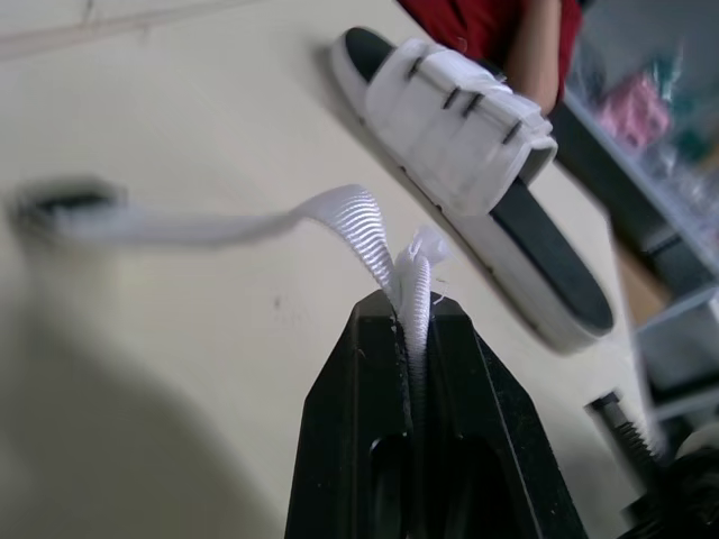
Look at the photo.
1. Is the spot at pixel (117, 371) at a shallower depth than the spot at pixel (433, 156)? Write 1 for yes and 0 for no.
1
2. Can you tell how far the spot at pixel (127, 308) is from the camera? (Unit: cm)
12.4 cm
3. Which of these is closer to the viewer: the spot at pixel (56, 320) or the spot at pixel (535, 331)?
The spot at pixel (56, 320)
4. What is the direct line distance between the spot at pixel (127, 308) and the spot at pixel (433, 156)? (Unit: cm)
19.3 cm
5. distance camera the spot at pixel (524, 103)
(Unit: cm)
26.6 cm
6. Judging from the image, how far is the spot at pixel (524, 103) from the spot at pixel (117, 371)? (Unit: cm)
25.6 cm
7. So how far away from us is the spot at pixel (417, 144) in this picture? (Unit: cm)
26.2 cm
